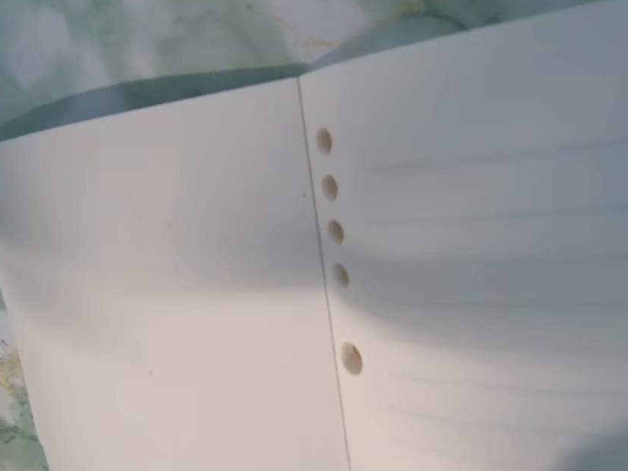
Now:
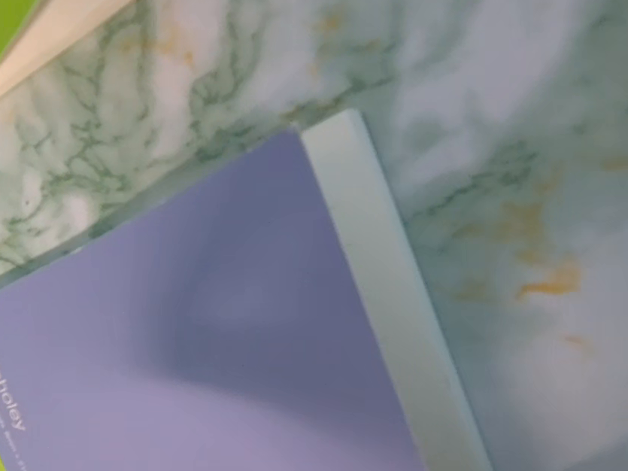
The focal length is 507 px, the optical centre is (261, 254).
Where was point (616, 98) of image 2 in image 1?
out of view
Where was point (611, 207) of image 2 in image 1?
out of view
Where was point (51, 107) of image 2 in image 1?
out of view
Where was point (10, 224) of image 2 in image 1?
out of view
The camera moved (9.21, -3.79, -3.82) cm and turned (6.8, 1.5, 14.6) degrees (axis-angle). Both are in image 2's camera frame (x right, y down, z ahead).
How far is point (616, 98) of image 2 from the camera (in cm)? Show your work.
In image 1: out of view, so can't triangulate
Depth ≈ 7.7 cm
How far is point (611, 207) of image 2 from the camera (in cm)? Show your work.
In image 1: out of view, so can't triangulate
Depth ≈ 8.0 cm
